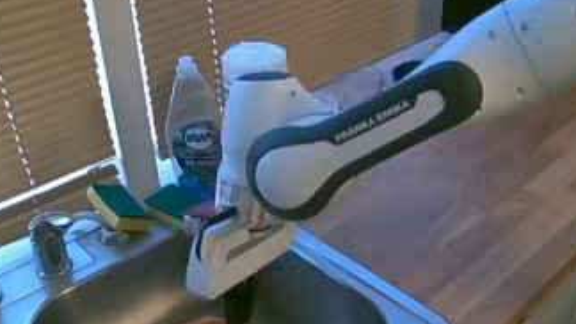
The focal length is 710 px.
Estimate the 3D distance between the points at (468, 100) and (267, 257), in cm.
37.1
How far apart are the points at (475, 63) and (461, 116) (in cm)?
5.4
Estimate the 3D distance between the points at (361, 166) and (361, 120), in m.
0.047
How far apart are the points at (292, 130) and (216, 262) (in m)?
0.194
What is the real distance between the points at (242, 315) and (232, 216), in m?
0.154
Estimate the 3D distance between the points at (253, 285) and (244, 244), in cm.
8.3
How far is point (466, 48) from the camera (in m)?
0.705
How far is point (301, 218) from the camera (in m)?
0.750
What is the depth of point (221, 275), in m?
0.832
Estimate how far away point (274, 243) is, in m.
0.936
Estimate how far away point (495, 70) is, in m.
0.699
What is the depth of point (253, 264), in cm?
89.6
